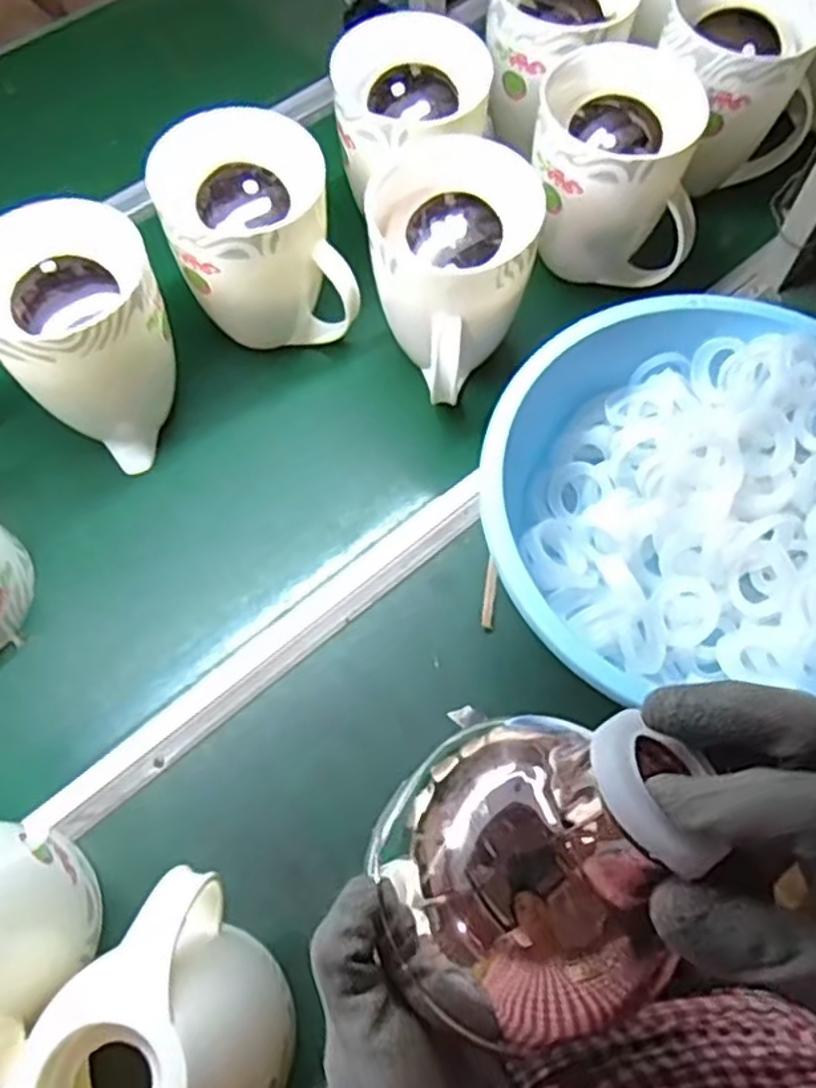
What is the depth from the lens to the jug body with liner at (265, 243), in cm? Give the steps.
Edges: (218, 108), (282, 348)
Physical span across the line of sight ≈ 24.1 cm
Apparent span = sqrt((282 - 218)^2 + (348 - 108)^2) = 248 px
Focal length ≈ 790 px
Distance from the camera = focal length * physical span / apparent span = 790 * 24.1 / 248 = 76.8 cm
